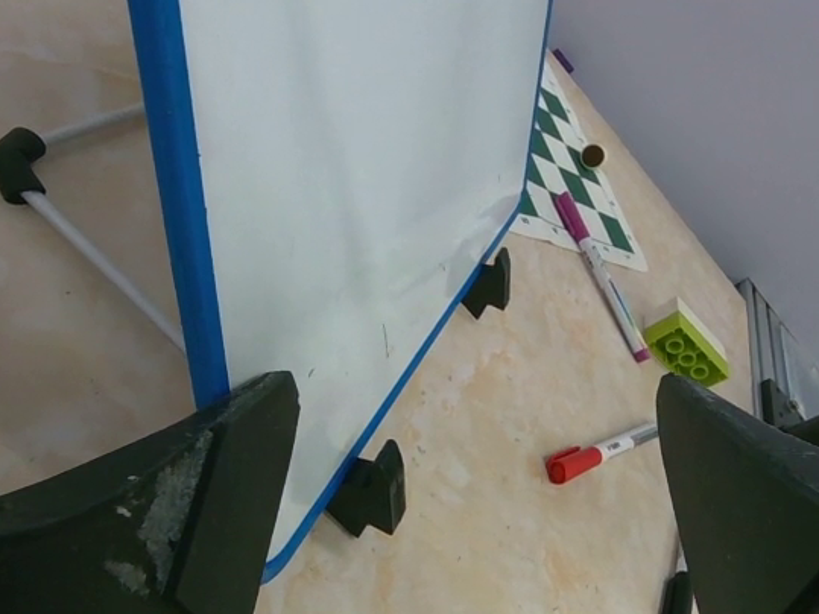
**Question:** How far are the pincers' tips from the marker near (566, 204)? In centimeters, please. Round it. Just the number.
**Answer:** 37

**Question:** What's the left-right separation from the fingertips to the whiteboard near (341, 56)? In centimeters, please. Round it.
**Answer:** 3 to the left

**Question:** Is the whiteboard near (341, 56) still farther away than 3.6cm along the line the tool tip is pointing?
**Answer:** Yep.

